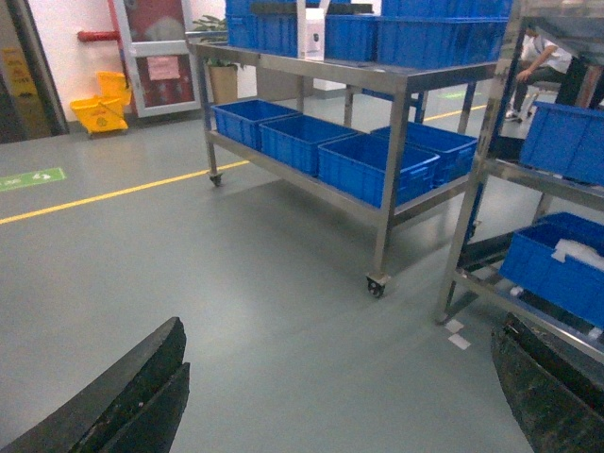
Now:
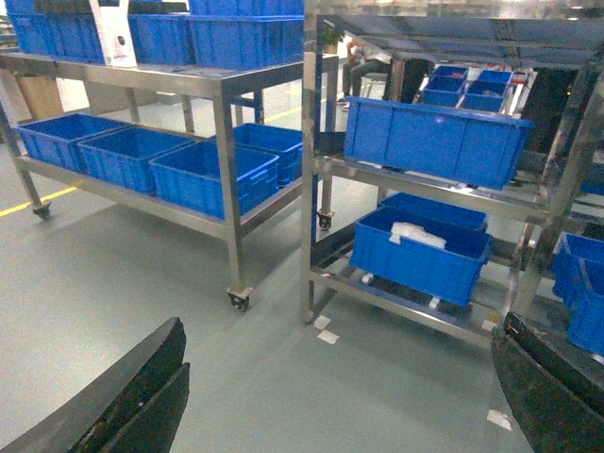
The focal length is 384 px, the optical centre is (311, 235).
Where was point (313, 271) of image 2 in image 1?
[458, 272]
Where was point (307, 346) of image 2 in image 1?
[435, 345]
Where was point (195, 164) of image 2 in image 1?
[355, 154]
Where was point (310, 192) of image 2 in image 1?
[474, 193]
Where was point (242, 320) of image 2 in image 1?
[374, 305]
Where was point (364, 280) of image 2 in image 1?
[513, 292]
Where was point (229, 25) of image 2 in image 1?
[418, 26]
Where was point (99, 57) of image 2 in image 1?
[293, 51]
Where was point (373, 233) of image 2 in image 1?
[532, 246]
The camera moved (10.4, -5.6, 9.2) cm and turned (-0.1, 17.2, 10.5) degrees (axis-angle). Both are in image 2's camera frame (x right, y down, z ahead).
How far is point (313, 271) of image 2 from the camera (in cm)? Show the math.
Same point in image 1: (458, 272)
Lens distortion: small
Without the rotation = (458, 272) rotated by (0.1, -17.2, -10.5) degrees = (341, 253)
Shift in x = 341 - 313 = 28 px
Pixels from centre = 341 - 311 = 30 px
Depth = (focal length · move right - pixels from centre · move ahead) / shift = (384 · 10.4 - 30 · 9.2) / 28 = (3993.6 - 276) / 28 = 3717.6 / 28 = 132.8 cm
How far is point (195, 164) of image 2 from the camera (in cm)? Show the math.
Same point in image 1: (355, 154)
Lens distortion: small
Without the rotation = (355, 154) rotated by (0.1, -17.2, -10.5) degrees = (223, 156)
Shift in x = 223 - 195 = 28 px
Pixels from centre = 223 - 311 = -88 px
Depth = (focal length · move right - pixels from centre · move ahead) / shift = (384 · 10.4 - (-88) · 9.2) / 28 = (3993.6 - (-809.6)) / 28 = 4803.2 / 28 = 171.5 cm
